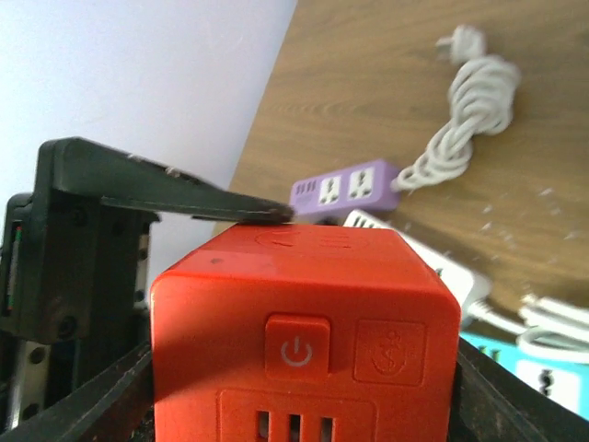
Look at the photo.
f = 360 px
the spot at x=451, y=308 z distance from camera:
2.4 in.
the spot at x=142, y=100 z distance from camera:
25.7 in.
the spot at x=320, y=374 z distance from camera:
2.5 in.
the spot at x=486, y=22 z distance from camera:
14.3 in.
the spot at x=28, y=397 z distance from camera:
5.1 in.
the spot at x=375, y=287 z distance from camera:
2.4 in.
